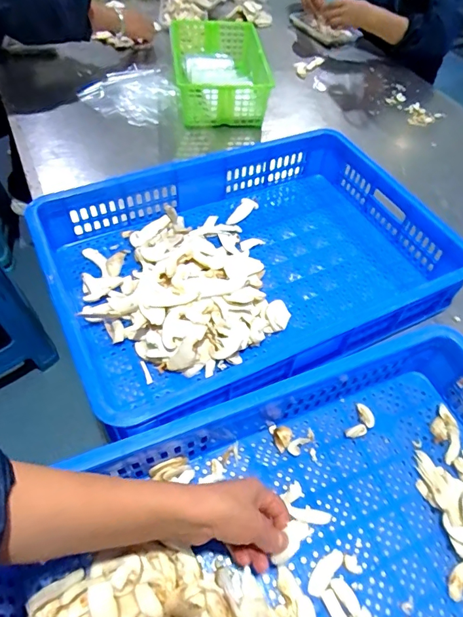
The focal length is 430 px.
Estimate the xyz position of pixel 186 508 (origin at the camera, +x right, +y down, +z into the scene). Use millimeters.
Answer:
(-39, 175, 374)

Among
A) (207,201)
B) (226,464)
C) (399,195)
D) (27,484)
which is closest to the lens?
(27,484)

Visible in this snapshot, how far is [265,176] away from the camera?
33.07 inches

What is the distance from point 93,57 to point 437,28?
989 mm

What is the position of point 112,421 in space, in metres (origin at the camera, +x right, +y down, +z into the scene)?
(-0.125, 0.120, 0.453)

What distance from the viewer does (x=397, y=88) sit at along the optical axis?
1151 millimetres

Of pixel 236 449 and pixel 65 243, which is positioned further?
pixel 65 243

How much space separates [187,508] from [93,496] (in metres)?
0.080

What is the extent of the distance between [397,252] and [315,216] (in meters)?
0.172

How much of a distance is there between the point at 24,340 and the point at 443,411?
113.2 cm

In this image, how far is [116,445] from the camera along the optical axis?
44.3cm

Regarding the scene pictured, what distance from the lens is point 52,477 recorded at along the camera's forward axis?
1.153ft

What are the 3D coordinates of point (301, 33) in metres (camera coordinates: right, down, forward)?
(0.224, -0.877, 1.350)

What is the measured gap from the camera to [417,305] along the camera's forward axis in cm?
64.7

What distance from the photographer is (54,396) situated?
4.630 feet

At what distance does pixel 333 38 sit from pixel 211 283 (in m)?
1.076

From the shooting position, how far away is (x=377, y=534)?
497 mm

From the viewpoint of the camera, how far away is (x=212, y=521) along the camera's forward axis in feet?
1.242

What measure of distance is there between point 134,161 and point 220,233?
0.310 meters

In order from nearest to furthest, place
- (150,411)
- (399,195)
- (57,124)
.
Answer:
1. (150,411)
2. (399,195)
3. (57,124)

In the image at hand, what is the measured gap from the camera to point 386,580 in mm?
471

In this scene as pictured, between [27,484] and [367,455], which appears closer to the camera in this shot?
[27,484]

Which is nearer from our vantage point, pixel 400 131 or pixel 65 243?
pixel 65 243
